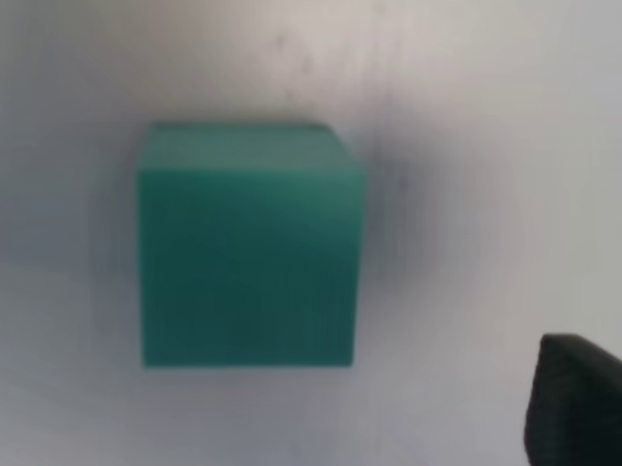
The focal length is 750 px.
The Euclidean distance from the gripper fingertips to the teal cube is 2.6 centimeters.
